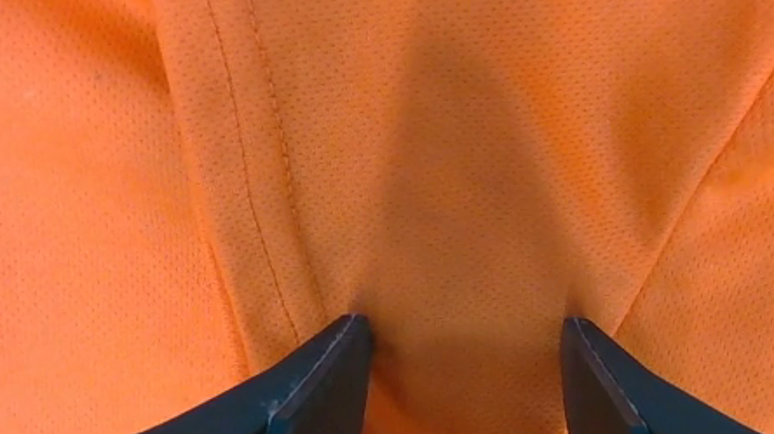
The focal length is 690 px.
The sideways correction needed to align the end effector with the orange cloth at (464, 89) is 0.001 metres right.
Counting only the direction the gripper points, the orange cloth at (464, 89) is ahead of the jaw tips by 0.026 metres.
